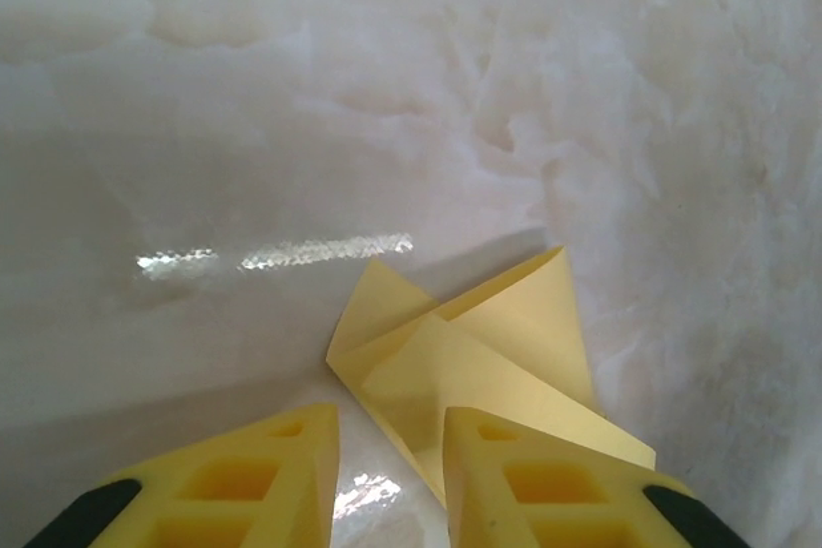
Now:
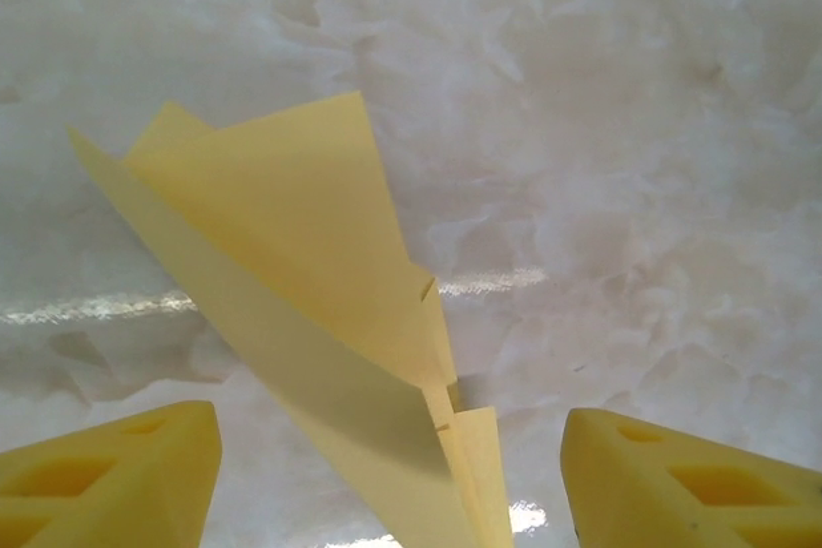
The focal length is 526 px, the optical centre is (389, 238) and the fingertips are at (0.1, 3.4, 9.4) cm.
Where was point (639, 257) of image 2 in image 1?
[722, 357]
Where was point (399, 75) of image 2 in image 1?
[577, 203]
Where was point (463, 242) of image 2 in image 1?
[622, 373]
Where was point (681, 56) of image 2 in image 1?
[747, 162]
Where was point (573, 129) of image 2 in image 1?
[688, 243]
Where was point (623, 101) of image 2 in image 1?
[715, 210]
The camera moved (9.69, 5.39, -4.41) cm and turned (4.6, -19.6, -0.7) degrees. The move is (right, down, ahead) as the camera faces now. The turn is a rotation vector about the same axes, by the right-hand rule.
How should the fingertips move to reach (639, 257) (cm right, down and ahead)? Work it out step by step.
In image 1: (722, 357)
Lens distortion: small
Corrected for the turn = (722, 357) rotated by (-4.6, 19.6, 0.7) degrees = (1075, 464)
Parallax in x = 1075 - 639 = 436 px
Pixels from centre = 1075 - 389 = 686 px
Depth = (focal length * move right - pixels from centre * move ahead) / parallax = (526 * 9.69 - 686 * (-4.41)) / 436 = (5096.94 - (-3025.26)) / 436 = 8122.2 / 436 = 18.6 cm
Right of the camera = (x - centre x) * depth / focal length = (639 - 389) * 18.6 / 526 = 8.8 cm
Down from the camera = (y - centre y) * depth / focal length = (257 - 238) * 18.6 / 526 = 0.7 cm
From the fingertips = (right, down, depth) - fingertips = (8.8, 0.7, 18.6) - (0.1, 3.4, 9.4) = (8.7, -2.7, 9.2) cm
Is that point where the fingertips would close? no
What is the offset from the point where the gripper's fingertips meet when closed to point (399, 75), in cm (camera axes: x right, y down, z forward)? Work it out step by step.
In image 1: (577, 203)
Lens distortion: small
Corrected for the turn = (577, 203) rotated by (-4.6, 19.6, 0.7) degrees = (819, 247)
Parallax in x = 819 - 399 = 420 px
Pixels from centre = 819 - 389 = 430 px
Depth = (focal length * move right - pixels from centre * move ahead) / parallax = (526 * 9.69 - 430 * (-4.41)) / 420 = (5096.94 - (-1896.3)) / 420 = 6993.24 / 420 = 16.7 cm
Right of the camera = (x - centre x) * depth / focal length = (399 - 389) * 16.7 / 526 = 0.3 cm
Down from the camera = (y - centre y) * depth / focal length = (75 - 238) * 16.7 / 526 = -5.2 cm
From the fingertips = (right, down, depth) - fingertips = (0.3, -5.2, 16.7) - (0.1, 3.4, 9.4) = (0.2, -8.6, 7.3) cm
Is that point where the fingertips would close? no
